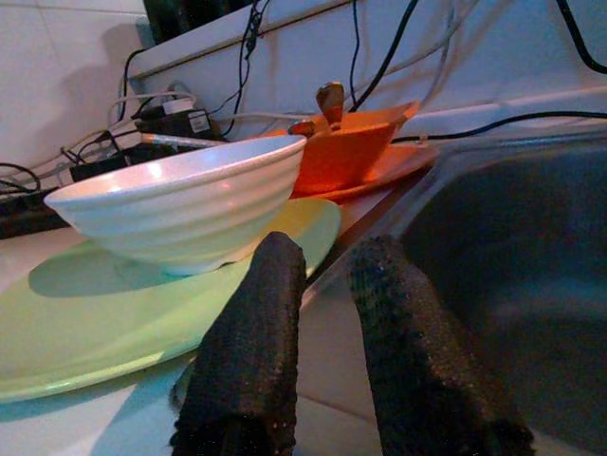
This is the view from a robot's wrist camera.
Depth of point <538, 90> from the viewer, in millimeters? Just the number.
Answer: 442
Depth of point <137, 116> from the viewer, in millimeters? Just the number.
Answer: 682
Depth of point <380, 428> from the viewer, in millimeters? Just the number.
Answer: 72
